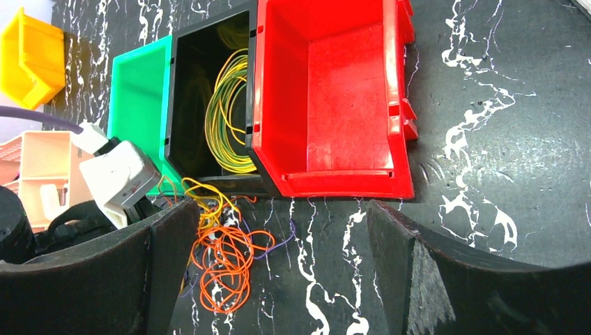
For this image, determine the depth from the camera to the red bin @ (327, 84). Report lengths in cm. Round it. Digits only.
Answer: 31
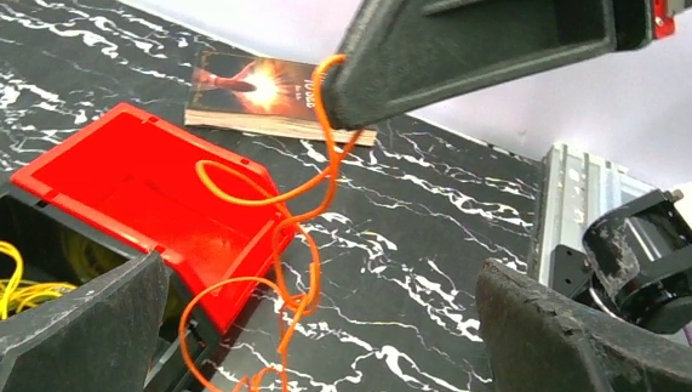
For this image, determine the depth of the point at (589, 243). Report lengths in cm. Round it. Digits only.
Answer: 42
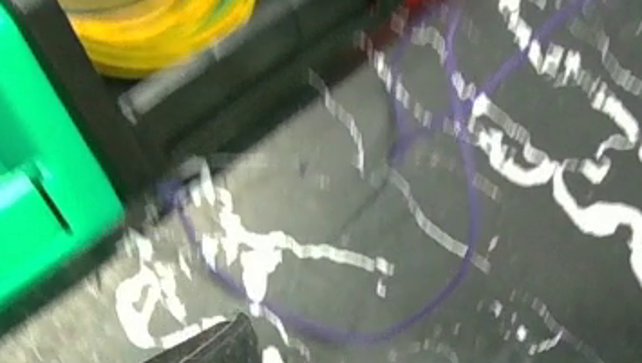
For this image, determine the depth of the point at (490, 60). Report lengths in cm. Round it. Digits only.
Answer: 32
